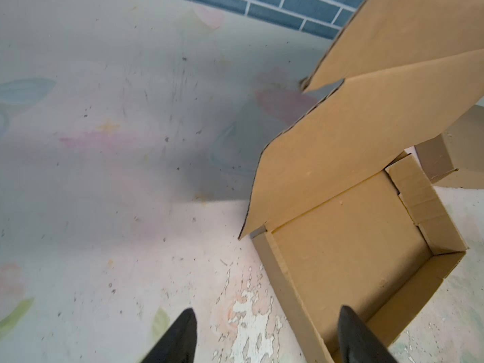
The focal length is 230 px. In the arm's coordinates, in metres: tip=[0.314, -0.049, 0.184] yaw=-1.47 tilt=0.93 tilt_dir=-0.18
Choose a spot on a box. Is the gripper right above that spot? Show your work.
Box: pixel (358, 241)
Where the gripper would land: (204, 303)
Error right in the picture ≈ 0.216 m
Error up in the picture ≈ 0.072 m
Picture right, in the arm's axes = (cos(yaw), sin(yaw)) = (cos(-1.47), sin(-1.47)) = (0.101, -0.995)
Picture up, in the arm's axes = (-sin(yaw), cos(yaw)) = (0.995, 0.101)
Move = error right * picture right + error up * picture up = 0.216 * (0.101, -0.995) + 0.072 * (0.995, 0.101) = (0.093, -0.208) m
New position = tip + move = (0.314, -0.049) + (0.093, -0.208) = (0.407, -0.257) m
Distance to move = sqrt(0.093^2 + (-0.208)^2) = 0.228 m
Lined up (within 0.02 m)? 0.228 >= 0.02, so no
